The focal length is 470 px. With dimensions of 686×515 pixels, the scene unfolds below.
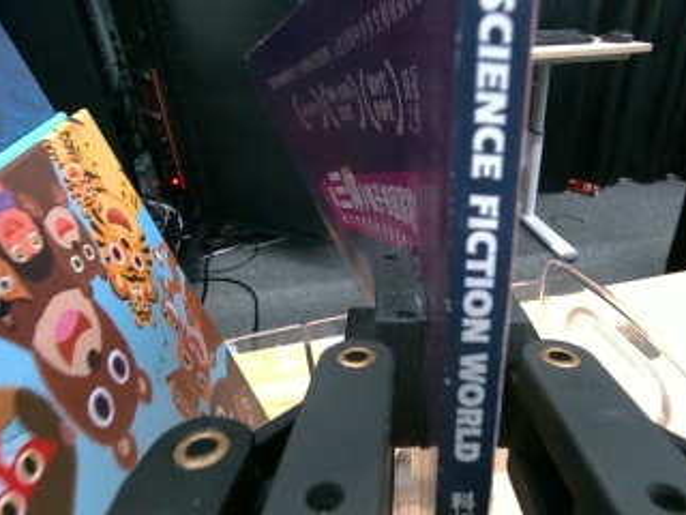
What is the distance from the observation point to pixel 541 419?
2.52 inches

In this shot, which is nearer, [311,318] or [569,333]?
[569,333]

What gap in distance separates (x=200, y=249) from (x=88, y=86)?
79.8 centimetres

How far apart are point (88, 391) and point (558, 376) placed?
0.131 meters

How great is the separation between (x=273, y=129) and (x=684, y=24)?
6.046 feet

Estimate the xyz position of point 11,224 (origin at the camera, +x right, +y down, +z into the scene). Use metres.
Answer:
(-0.091, -0.009, 0.136)

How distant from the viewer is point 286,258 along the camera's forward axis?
6.152 ft

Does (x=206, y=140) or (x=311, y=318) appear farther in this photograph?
(x=206, y=140)

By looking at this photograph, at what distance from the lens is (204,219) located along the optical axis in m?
1.932

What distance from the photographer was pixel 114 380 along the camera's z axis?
6.13 inches

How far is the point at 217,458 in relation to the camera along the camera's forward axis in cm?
5.9

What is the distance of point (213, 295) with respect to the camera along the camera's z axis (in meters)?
1.697

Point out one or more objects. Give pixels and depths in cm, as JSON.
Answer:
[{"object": "Science Fiction World book", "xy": [481, 215], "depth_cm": 5.3}]

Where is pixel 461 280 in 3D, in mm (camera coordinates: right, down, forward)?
(15, 3, 56)

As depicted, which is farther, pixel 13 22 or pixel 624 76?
pixel 624 76

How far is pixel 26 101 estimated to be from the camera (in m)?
0.185

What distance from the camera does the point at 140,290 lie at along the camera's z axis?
0.194 metres

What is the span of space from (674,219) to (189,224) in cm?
203.2
